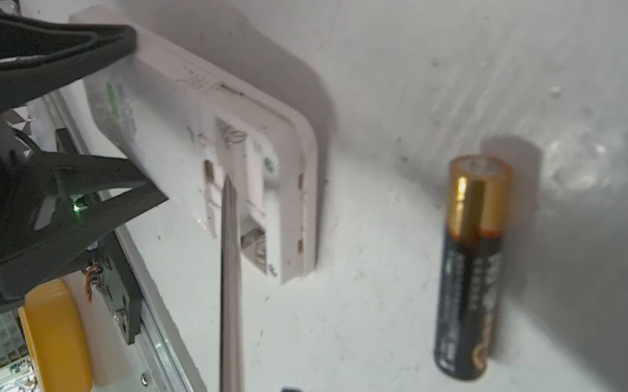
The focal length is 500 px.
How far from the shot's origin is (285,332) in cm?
18.4

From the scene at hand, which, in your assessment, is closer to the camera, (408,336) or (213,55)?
(408,336)

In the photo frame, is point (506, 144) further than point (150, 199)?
No

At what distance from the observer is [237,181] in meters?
0.144

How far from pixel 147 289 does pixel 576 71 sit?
0.305 m

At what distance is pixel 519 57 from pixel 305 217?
6.9cm

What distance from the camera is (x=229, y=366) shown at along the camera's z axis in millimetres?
102

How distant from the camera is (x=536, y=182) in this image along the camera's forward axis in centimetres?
9.6

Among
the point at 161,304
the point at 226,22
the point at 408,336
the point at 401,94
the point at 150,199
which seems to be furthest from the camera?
the point at 161,304

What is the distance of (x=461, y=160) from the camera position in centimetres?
10.0

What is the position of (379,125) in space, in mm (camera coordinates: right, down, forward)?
(14, -16, 119)

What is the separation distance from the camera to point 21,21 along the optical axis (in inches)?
6.45

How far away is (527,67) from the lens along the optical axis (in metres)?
0.090

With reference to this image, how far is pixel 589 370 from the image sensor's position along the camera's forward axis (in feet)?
0.329

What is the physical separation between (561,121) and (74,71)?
0.455ft

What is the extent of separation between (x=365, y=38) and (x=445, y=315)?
0.057 metres

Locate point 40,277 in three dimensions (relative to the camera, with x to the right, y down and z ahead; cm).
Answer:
(-10.6, 3.0, 17.9)

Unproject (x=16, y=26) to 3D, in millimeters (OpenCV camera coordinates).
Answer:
(-108, -58, 160)

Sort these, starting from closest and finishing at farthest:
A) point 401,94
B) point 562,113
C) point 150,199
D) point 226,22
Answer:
1. point 562,113
2. point 401,94
3. point 226,22
4. point 150,199

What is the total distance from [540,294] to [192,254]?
17.2 cm

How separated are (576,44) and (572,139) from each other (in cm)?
1.4

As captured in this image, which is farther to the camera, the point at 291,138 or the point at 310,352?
the point at 310,352

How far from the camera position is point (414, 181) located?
4.61 inches
